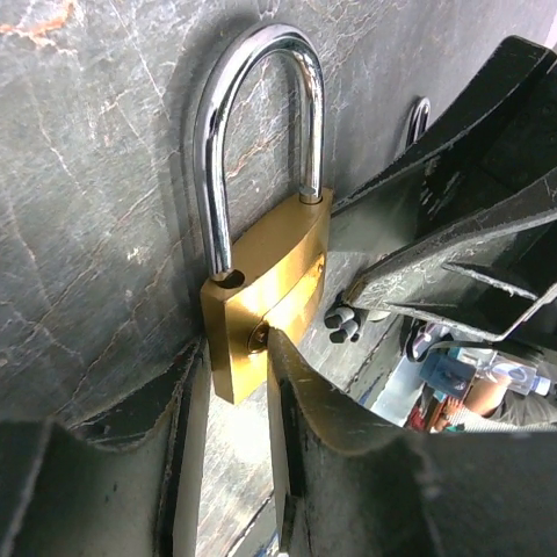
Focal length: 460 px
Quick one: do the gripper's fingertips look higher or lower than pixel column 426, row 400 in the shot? higher
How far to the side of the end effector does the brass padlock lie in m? 0.009 m right
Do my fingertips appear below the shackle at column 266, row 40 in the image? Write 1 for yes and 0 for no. 1
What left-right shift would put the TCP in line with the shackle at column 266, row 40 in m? 0.008 m right
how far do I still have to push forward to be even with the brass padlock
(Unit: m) roughly 0.005 m
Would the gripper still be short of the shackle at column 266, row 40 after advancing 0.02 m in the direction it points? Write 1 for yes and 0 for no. 1
